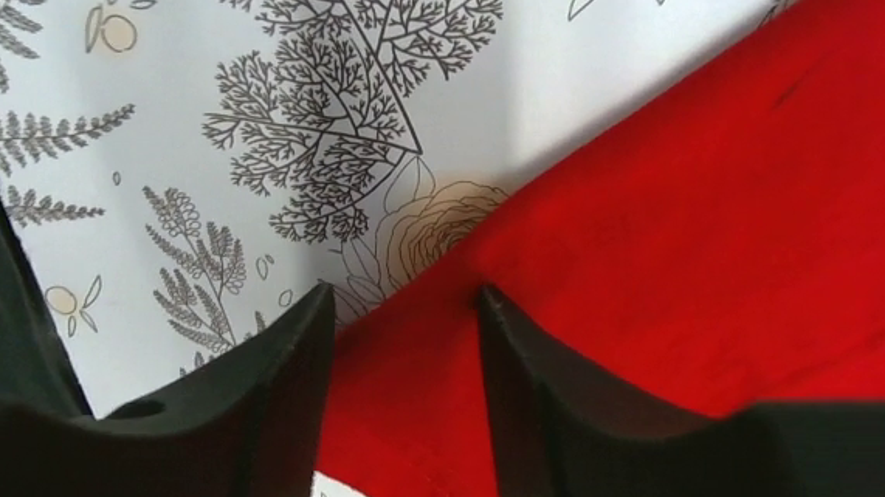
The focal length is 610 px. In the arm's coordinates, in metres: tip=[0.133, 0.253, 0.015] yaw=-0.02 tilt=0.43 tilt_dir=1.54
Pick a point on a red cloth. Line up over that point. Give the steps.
Red cloth: at (688, 197)
Going straight down, the gripper lands at: (404, 295)
Error right in the image: about 0.064 m
Error up in the image: about 0.026 m
Image right, in the arm's axes = (cos(yaw), sin(yaw)) = (cos(-0.02), sin(-0.02)) = (1.000, -0.020)
Image up, in the arm's axes = (-sin(yaw), cos(yaw)) = (0.020, 1.000)
Move = error right * image right + error up * image up = 0.064 * (1.000, -0.020) + 0.026 * (0.020, 1.000) = (0.065, 0.025) m
Target = tip + move = (0.133, 0.253) + (0.065, 0.025) = (0.198, 0.278) m
Distance to move = sqrt(0.065^2 + 0.025^2) = 0.070 m
Lined up before the move (within 0.02 m)? 0.070 >= 0.02, so no
